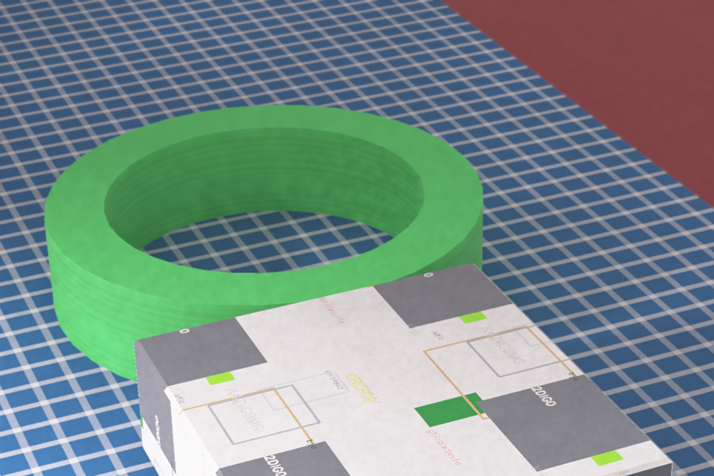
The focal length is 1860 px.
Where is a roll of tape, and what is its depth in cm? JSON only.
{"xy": [241, 178], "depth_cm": 48.1}
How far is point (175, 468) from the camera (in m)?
0.367
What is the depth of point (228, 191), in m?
0.482
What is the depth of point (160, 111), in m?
0.544
